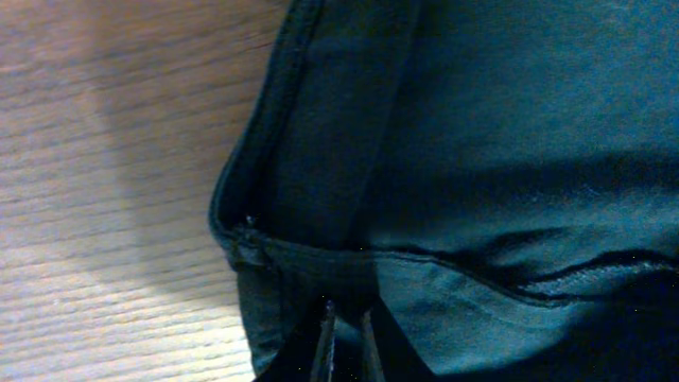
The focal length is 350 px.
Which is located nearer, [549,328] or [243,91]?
[243,91]

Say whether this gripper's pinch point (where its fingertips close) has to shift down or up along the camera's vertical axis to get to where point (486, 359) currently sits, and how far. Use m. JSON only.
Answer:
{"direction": "down", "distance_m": 0.020}

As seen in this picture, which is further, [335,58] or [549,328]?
[549,328]

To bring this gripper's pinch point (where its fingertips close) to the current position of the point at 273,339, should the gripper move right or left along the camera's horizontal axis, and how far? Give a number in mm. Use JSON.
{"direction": "left", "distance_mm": 18}

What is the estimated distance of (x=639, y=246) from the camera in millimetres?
96

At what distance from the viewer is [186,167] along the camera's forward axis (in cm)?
8.0

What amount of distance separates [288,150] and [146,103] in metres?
0.032

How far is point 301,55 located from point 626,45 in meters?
0.071

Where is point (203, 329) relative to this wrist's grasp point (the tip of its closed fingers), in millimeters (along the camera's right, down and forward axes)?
(-38, 5, 1)

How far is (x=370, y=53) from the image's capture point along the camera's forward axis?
0.232 ft

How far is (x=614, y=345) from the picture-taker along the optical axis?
11.1cm

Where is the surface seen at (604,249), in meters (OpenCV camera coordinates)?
(0.074, 0.016, 0.096)

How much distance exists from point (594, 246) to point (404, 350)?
68 mm

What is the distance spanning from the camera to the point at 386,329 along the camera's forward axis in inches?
2.84

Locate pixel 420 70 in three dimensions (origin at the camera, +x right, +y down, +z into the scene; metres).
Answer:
(0.017, -0.026, 0.075)

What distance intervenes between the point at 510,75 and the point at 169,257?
9.3 centimetres

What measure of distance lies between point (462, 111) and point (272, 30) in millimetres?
45

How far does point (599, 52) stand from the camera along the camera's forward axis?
0.075 metres

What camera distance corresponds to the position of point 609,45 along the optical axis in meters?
0.075

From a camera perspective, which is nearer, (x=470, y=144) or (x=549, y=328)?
(x=470, y=144)

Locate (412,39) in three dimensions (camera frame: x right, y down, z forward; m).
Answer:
(0.015, -0.032, 0.071)

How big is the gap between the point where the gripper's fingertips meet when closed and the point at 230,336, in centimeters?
3.2

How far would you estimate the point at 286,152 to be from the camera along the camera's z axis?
79 mm

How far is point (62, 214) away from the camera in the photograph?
8.2cm

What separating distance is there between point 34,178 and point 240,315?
5.9 centimetres
